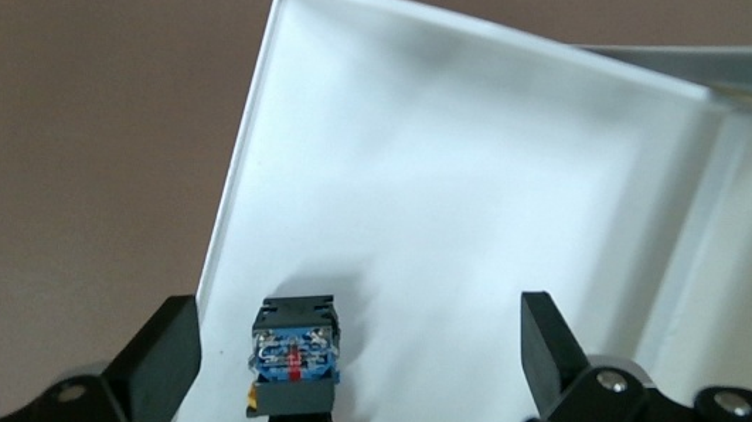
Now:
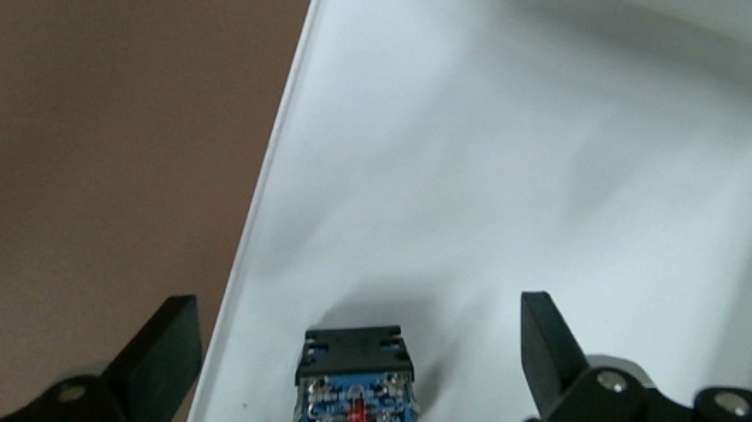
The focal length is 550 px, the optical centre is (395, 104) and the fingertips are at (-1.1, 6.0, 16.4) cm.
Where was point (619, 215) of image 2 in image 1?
[500, 216]
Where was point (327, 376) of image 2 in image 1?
[272, 329]
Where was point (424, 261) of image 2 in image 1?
[350, 247]
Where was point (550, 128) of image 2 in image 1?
[447, 151]
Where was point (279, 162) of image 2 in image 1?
[239, 176]
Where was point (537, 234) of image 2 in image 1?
[436, 229]
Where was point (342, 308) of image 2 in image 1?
[290, 281]
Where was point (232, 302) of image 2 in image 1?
[209, 277]
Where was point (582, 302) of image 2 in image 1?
[473, 280]
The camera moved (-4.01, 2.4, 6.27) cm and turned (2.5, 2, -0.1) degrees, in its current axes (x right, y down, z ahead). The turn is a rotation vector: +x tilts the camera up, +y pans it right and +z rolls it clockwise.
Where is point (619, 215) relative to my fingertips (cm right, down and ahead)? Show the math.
Same point in image 1: (500, 216)
Lens distortion: small
Without the rotation = (500, 216) rotated by (-2.5, -2, 0.1) degrees = (481, 241)
Parallax in x = 481 - 619 = -138 px
Pixels from centre = 481 - 395 = 86 px
Depth = (focal length * move right - pixels from centre * move ahead) / parallax = (550 * (-4.01) - 86 * 6.27) / (-138) = (-2205.5 - 539.22) / (-138) = -2744.72 / (-138) = 19.9 cm
Right of the camera = (x - centre x) * depth / focal length = (619 - 395) * 19.9 / 550 = 8.1 cm
Down from the camera = (y - centre y) * depth / focal length = (215 - 104) * 19.9 / 550 = 4.0 cm
From the fingertips = (right, down, depth) - fingertips = (8.1, 4.0, 19.9) - (-1.1, 6.0, 16.4) = (9.2, -2.0, 3.5) cm
Would the fingertips close on that exact spot? no
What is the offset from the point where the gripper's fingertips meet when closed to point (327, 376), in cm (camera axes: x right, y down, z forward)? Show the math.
Same point in image 1: (272, 329)
Lens distortion: small
Without the rotation = (272, 329) rotated by (-2.5, -2, 0.1) degrees = (249, 359)
Parallax in x = 249 - 327 = -78 px
Pixels from centre = 249 - 395 = -146 px
Depth = (focal length * move right - pixels from centre * move ahead) / parallax = (550 * (-4.01) - (-146) * 6.27) / (-78) = (-2205.5 - (-915.42)) / (-78) = -1290.08 / (-78) = 16.5 cm
Right of the camera = (x - centre x) * depth / focal length = (327 - 395) * 16.5 / 550 = -2.0 cm
Down from the camera = (y - centre y) * depth / focal length = (376 - 104) * 16.5 / 550 = 8.2 cm
From the fingertips = (right, down, depth) - fingertips = (-2.0, 8.2, 16.5) - (-1.1, 6.0, 16.4) = (-0.9, 2.2, 0.1) cm
Would the fingertips close on that exact spot? no
